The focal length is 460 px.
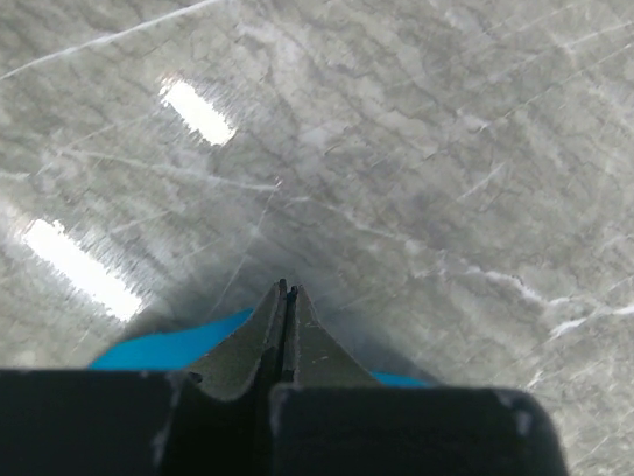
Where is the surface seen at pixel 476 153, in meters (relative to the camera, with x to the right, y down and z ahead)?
(0.077, -0.041, 0.222)

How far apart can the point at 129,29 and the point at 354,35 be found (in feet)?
0.316

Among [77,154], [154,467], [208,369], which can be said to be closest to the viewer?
[154,467]

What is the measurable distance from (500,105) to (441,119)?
1.22 inches

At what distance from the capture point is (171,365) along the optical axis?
0.213 m

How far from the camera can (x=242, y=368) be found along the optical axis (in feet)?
0.264

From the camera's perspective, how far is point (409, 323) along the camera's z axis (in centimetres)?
23.1

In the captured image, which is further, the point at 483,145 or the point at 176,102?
the point at 483,145

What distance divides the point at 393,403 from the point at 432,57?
0.682 ft

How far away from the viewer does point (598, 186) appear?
9.30 inches

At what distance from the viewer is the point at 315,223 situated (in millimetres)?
214

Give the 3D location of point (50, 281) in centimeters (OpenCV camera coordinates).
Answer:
(-11.8, 1.9, 19.8)

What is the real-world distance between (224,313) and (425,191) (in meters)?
0.112

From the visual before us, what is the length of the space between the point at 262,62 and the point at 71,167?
9.4 centimetres

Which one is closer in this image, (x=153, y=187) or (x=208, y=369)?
(x=208, y=369)

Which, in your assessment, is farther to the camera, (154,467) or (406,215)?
(406,215)

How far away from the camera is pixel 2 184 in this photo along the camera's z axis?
18.9 centimetres

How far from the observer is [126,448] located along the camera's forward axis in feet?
0.099

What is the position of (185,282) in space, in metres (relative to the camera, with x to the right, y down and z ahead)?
(-0.060, 0.021, 0.208)

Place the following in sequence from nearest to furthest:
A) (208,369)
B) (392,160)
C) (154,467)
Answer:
1. (154,467)
2. (208,369)
3. (392,160)

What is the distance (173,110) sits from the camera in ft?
0.642

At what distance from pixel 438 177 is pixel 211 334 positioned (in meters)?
0.132

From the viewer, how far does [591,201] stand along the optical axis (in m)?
0.237
